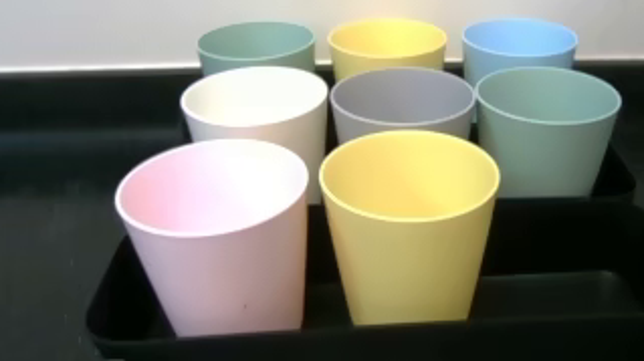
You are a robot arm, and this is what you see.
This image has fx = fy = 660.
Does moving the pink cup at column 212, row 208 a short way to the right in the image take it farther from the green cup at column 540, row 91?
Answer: no
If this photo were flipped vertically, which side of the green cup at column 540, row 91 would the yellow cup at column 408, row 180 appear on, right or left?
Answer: left
